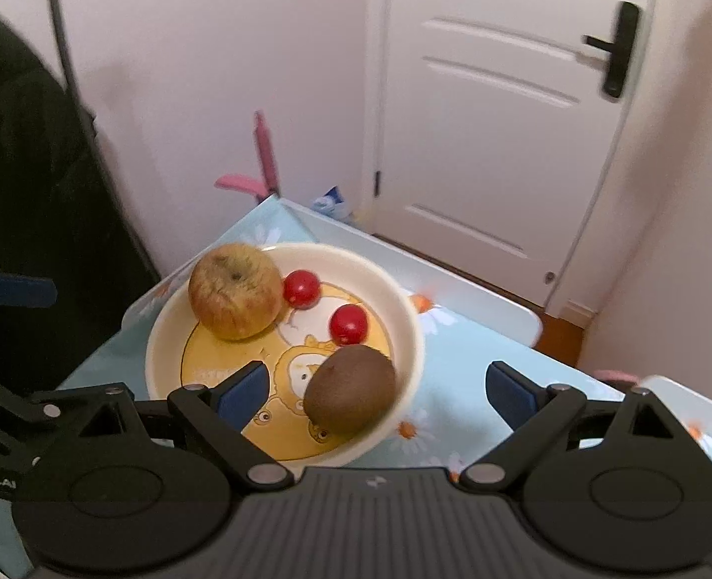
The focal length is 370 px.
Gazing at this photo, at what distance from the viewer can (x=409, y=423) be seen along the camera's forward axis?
0.810 ft

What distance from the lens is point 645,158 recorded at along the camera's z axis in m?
0.751

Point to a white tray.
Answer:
[694, 405]

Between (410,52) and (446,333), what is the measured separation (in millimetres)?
1047

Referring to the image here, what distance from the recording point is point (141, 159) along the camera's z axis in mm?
637

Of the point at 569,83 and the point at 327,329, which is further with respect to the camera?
the point at 569,83

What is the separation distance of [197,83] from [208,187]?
0.261 m

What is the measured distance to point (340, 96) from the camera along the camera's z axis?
1.076 metres

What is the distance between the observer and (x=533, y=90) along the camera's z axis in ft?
2.789

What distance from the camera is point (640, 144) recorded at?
2.428 feet

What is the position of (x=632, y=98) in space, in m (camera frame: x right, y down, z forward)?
(0.724, -0.501, 0.679)

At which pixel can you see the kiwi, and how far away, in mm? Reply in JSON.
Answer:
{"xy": [350, 395], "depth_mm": 219}

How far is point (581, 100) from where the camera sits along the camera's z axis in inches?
30.73

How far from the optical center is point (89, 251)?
45.9 cm

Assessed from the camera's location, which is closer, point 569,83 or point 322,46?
point 569,83

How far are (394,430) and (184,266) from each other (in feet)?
0.701

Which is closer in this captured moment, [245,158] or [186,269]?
[186,269]

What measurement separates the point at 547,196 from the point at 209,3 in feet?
3.504

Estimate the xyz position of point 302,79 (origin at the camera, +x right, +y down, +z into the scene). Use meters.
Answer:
(-0.155, -0.577, 0.905)
